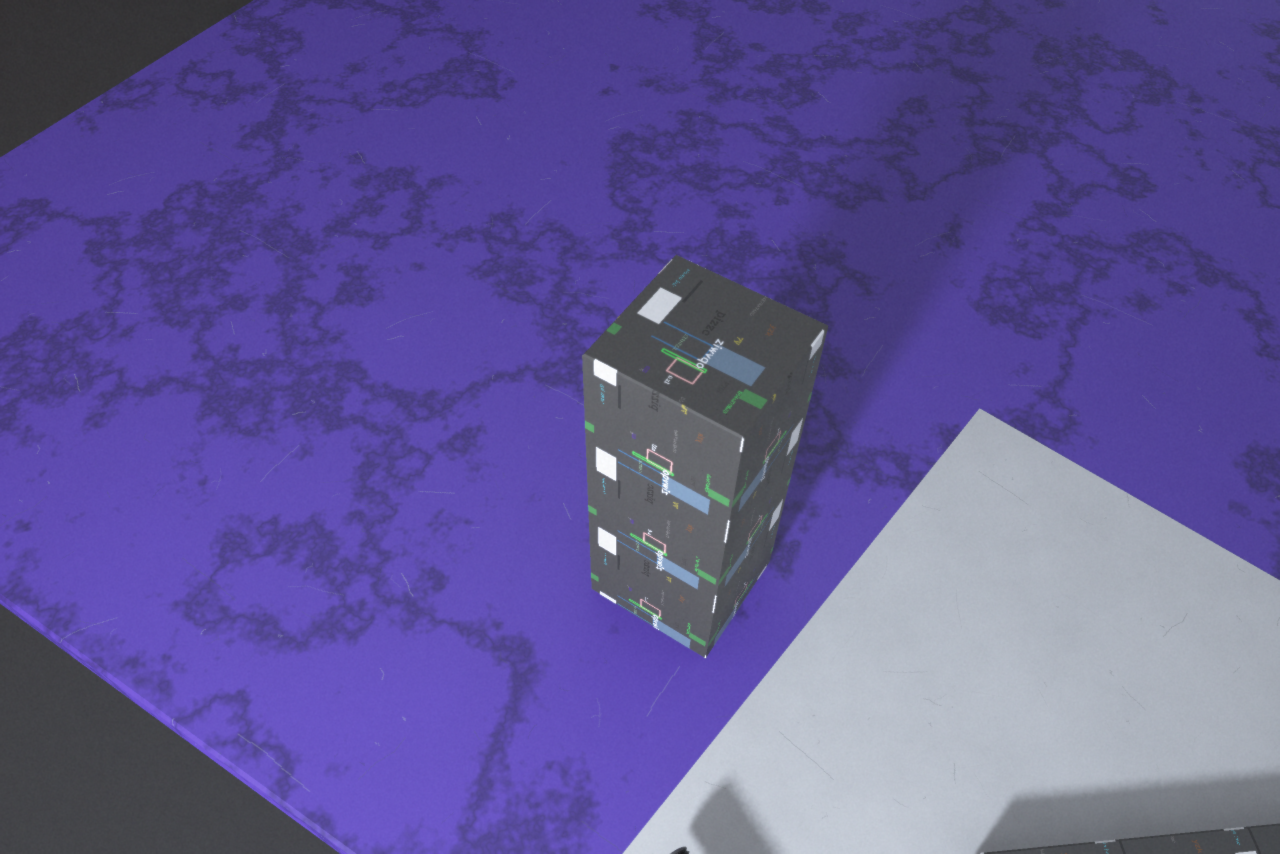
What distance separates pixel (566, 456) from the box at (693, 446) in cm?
22.1 centimeters.
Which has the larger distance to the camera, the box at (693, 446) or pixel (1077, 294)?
Pixel (1077, 294).
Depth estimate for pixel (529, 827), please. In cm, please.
47.5 centimeters.
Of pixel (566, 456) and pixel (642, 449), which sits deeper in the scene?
Pixel (566, 456).
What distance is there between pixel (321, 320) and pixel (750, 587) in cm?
33.9 centimeters.
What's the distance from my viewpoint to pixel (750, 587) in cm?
54.6 centimeters.
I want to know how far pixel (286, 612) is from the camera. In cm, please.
53.9 centimeters.
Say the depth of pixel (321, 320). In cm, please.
66.8 centimeters.
